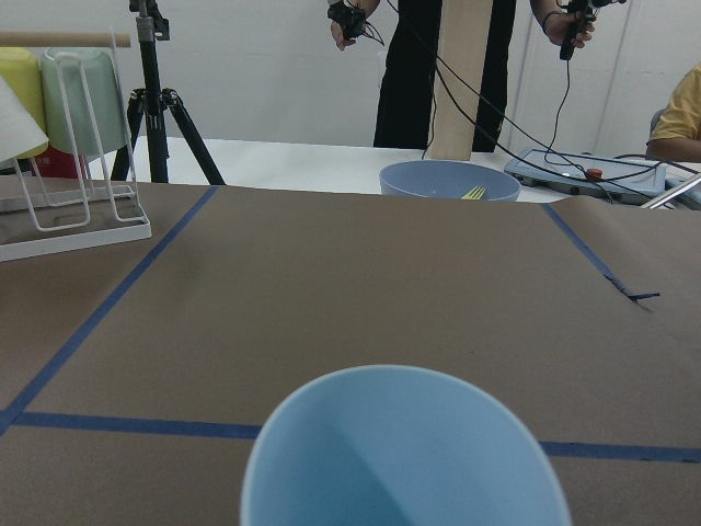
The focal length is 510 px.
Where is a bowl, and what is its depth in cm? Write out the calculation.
Pixel: (441, 180)
Opposite edges: (380, 176), (518, 182)
Size in the image = √((518 − 380)² + (182 − 176)²) = 138 px
Actual size ≈ 19.5 cm
Distance from the camera = focal length × actual size / size in the image = 510 × 19.5 / 138 = 72.1 cm
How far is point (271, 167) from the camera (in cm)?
106.8
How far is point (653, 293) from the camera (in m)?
0.423
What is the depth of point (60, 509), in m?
0.222
